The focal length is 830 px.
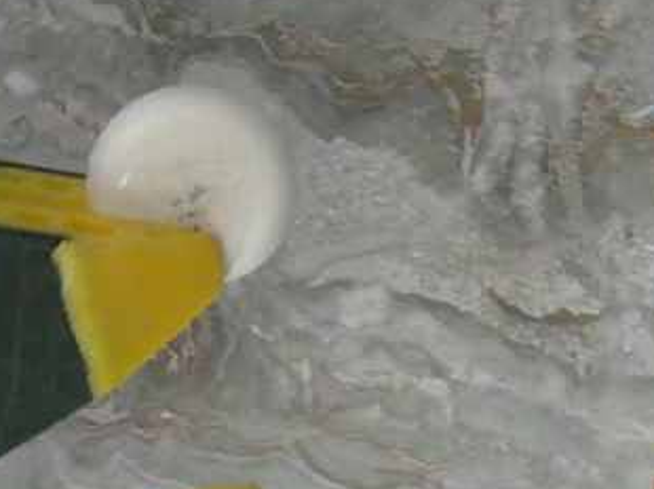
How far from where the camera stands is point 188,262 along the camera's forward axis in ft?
0.625

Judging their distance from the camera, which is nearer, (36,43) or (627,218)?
(627,218)

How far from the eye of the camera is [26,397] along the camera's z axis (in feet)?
0.593

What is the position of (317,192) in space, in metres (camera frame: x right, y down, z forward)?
(-0.003, -0.020, 0.326)

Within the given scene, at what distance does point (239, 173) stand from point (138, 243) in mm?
28

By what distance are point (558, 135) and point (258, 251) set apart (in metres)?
0.111

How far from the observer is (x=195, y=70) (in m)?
0.380

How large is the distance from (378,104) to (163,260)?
14.4cm

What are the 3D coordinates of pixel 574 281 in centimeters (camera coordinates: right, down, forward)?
(7.8, 1.2, 25.1)

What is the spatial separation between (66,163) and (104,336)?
0.283 meters

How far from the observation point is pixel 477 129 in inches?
10.93

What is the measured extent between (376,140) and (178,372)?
14.2 cm

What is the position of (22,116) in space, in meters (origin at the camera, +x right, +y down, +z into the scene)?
(-0.165, -0.071, 0.476)

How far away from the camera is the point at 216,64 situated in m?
0.370

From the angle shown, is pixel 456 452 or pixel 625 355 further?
pixel 456 452

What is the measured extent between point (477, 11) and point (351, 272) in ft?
0.349

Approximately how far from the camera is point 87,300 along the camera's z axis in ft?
0.581

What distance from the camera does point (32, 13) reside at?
47.5cm

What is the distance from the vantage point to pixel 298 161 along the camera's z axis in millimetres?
333

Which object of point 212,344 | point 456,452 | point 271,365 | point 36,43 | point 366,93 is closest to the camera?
point 456,452

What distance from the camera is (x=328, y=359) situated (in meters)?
0.317

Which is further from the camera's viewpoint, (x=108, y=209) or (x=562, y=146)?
(x=562, y=146)

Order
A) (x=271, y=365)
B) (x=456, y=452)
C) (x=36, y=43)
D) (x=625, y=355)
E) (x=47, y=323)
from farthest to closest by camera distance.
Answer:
1. (x=36, y=43)
2. (x=271, y=365)
3. (x=456, y=452)
4. (x=625, y=355)
5. (x=47, y=323)
